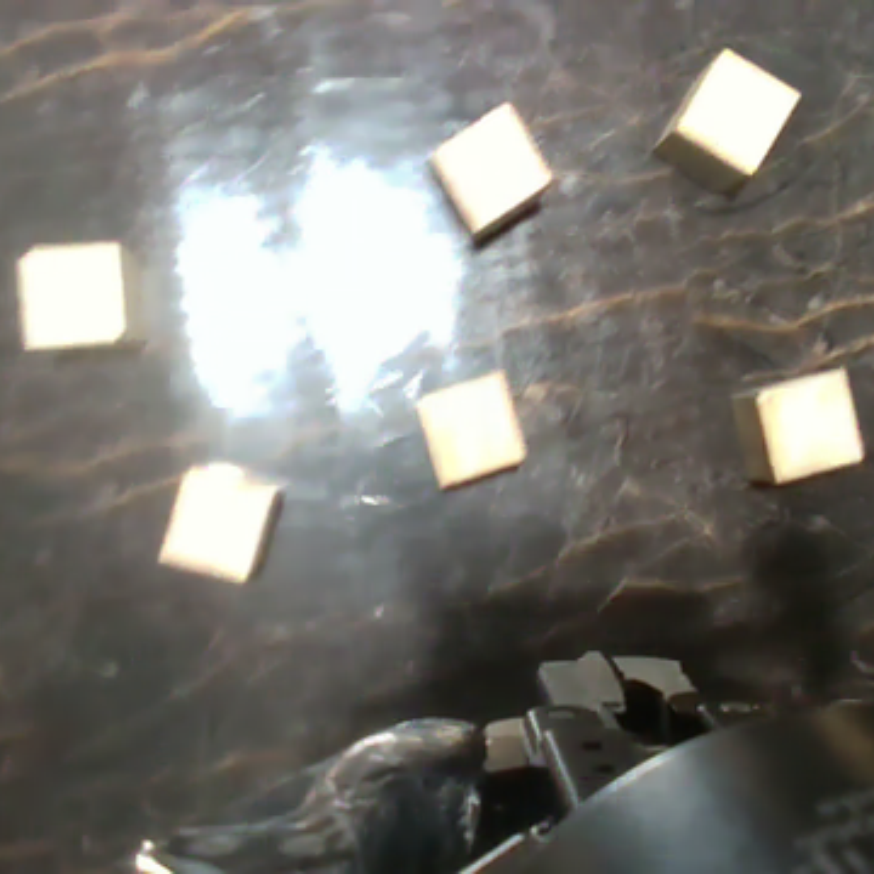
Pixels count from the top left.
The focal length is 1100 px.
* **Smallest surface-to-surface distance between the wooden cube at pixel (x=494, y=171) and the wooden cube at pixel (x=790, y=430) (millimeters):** 95
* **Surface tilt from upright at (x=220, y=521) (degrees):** 88
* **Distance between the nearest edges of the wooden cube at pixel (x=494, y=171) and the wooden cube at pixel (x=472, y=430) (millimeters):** 45
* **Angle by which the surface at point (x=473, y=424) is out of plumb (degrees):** 86
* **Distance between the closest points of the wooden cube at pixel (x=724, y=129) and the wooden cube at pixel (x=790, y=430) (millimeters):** 68
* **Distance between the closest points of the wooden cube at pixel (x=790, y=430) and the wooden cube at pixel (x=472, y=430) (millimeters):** 76
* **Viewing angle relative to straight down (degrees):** 2
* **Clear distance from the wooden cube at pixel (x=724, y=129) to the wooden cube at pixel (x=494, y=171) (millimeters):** 40
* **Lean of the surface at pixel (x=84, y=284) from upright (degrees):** 89
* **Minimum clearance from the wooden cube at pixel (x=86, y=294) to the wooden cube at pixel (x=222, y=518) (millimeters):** 48
